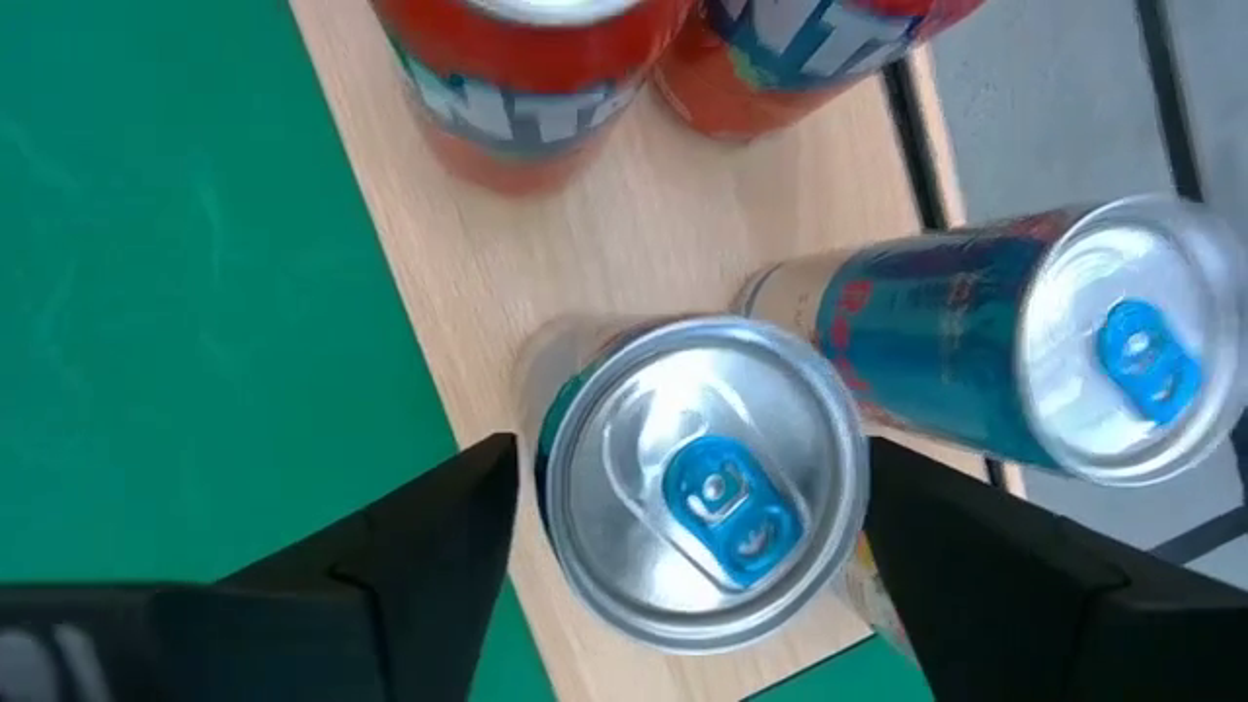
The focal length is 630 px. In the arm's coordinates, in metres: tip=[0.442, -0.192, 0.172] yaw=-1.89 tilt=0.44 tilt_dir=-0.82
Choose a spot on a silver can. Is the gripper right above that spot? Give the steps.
Silver can: at (695, 445)
Going straight down, the gripper lands at: (690, 461)
Gap right in the picture ≈ -0.005 m
Gap up in the picture ≈ 0.005 m
Picture right, in the arm's axes = (cos(yaw), sin(yaw)) = (cos(-1.89), sin(-1.89)) = (-0.314, -0.949)
Picture up, in the arm's axes = (-sin(yaw), cos(yaw)) = (0.949, -0.314)
Move = gap right × picture right + gap up × picture up = -0.005 × (-0.314, -0.949) + 0.005 × (0.949, -0.314) = (0.006, 0.003) m
Target = tip + move = (0.442, -0.192) + (0.006, 0.003) = (0.448, -0.189) m
Distance to move = √(0.006² + 0.003²) = 0.007 m
Lined up (within 0.02 m)? 0.007 < 0.02, so yes
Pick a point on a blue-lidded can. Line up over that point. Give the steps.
Blue-lidded can: at (1028, 338)
Going straight down, the gripper lands at: (690, 461)
Gap right in the picture ≈ 0.056 m
Gap up in the picture ≈ 0.022 m
Picture right, in the arm's axes = (cos(yaw), sin(yaw)) = (cos(-1.89), sin(-1.89)) = (-0.314, -0.949)
Picture up, in the arm's axes = (-sin(yaw), cos(yaw)) = (0.949, -0.314)
Move = gap right × picture right + gap up × picture up = 0.056 × (-0.314, -0.949) + 0.022 × (0.949, -0.314) = (0.003, -0.060) m
Target = tip + move = (0.442, -0.192) + (0.003, -0.060) = (0.445, -0.252) m
Distance to move = √(0.003² + (-0.060)²) = 0.060 m
Lined up already (within 0.02 m)? 0.060 ≥ 0.02, so no
